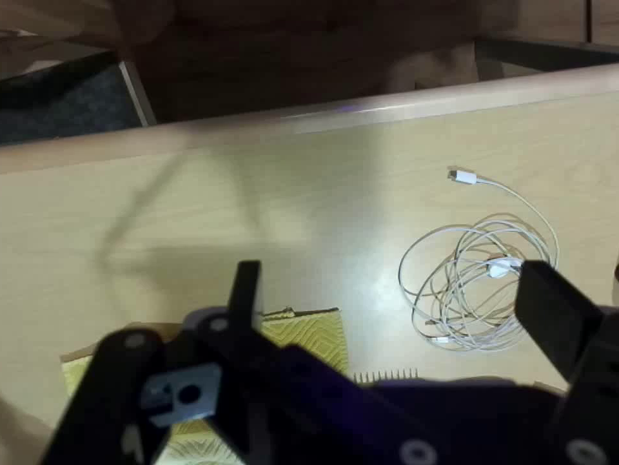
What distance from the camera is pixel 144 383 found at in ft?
0.325

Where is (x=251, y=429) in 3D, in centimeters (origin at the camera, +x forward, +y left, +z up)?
(9.8, 1.2, -4.1)

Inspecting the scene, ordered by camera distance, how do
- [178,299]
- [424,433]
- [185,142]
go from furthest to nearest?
[178,299]
[185,142]
[424,433]

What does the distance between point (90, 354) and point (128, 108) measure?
549 millimetres

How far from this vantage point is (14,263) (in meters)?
0.580

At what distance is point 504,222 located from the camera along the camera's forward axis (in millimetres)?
584

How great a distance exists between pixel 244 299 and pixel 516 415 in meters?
0.074

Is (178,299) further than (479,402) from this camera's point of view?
Yes

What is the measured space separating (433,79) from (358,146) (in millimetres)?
904

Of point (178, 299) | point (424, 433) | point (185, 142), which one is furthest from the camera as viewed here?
point (178, 299)

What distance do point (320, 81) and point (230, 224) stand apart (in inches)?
33.98

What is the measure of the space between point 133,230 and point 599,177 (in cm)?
56.0

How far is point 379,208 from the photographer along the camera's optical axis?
1.872ft

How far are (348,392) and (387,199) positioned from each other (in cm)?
49.2

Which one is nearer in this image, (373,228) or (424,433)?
(424,433)

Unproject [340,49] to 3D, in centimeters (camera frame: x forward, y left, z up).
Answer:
(129.1, -8.3, 49.8)

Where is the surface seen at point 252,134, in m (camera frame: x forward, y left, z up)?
(0.528, 0.064, 0.110)

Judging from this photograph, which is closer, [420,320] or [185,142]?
[185,142]

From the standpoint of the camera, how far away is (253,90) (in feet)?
4.344

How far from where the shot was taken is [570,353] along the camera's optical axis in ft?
0.431

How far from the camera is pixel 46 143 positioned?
54.0 cm

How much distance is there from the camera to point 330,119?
526 millimetres

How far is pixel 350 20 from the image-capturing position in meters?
1.265
